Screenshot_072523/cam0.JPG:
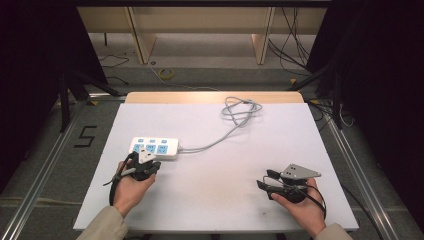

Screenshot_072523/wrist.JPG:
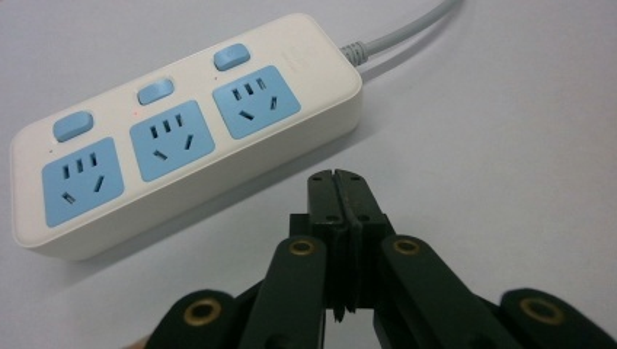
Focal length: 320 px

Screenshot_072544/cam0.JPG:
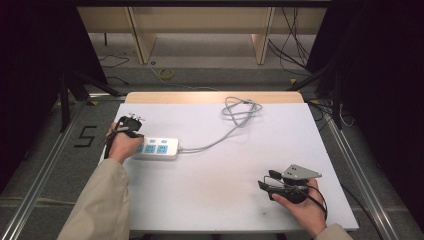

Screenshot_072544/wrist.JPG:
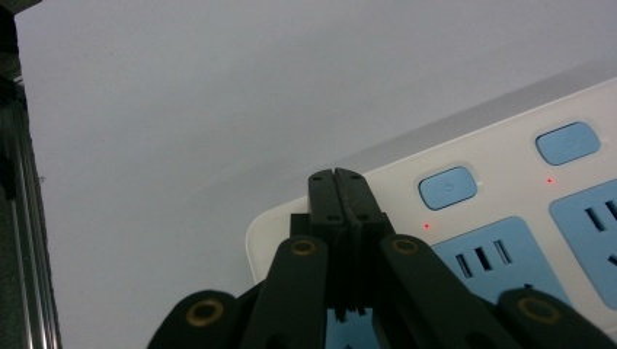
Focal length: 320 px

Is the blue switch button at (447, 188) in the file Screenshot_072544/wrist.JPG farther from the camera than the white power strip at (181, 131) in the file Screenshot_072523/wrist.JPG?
No
